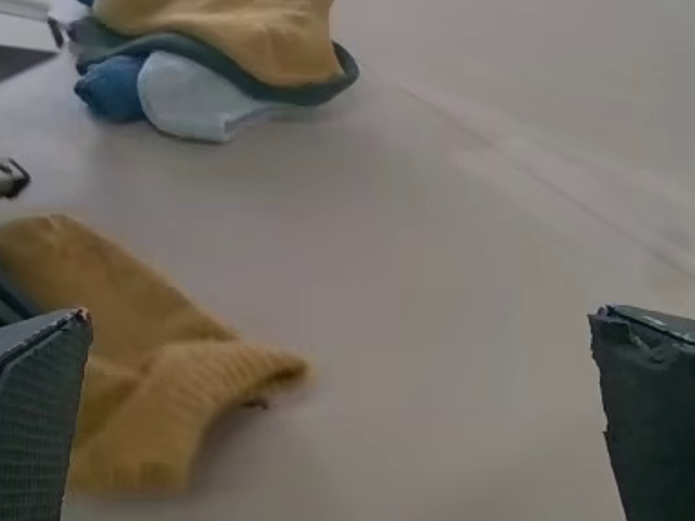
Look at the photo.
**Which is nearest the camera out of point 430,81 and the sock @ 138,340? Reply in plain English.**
The sock @ 138,340 is the nearer one.

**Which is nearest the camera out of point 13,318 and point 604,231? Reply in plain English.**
Point 13,318 is the nearer one.

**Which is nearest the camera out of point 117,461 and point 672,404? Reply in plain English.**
Point 672,404 is the nearer one.

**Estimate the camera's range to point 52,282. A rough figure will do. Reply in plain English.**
23 centimeters from the camera.

